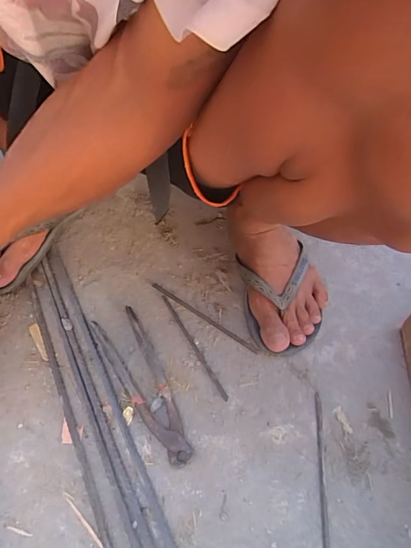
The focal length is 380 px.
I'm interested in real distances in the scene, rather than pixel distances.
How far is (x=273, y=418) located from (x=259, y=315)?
0.132 meters

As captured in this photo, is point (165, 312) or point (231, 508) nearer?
point (231, 508)

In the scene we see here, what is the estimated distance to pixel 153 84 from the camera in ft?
0.831

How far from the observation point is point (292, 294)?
0.499m

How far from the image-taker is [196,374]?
47.6 centimetres

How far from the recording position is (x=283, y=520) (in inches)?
15.00

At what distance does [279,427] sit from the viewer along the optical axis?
43.4 cm

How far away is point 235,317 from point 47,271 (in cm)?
28.3

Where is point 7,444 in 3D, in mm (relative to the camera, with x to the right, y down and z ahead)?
(-238, 206, 427)

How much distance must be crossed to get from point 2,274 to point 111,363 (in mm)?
209

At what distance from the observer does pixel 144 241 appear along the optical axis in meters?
0.597

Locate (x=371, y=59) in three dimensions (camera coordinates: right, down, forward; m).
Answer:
(0.054, -0.068, 0.131)

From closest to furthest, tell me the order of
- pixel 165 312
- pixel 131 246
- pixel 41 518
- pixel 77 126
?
pixel 77 126
pixel 41 518
pixel 165 312
pixel 131 246

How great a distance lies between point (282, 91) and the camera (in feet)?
0.588

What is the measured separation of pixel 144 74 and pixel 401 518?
48.7 centimetres

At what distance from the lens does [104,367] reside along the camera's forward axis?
0.474 meters

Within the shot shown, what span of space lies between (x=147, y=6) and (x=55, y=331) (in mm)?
398

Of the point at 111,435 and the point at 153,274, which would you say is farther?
the point at 153,274

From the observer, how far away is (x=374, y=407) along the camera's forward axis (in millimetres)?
451

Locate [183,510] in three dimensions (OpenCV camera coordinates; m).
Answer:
(-0.025, 0.264, 0.386)

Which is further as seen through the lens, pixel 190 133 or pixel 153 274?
pixel 153 274

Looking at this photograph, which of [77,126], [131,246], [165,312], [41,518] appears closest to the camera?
[77,126]

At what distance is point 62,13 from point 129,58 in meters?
0.074
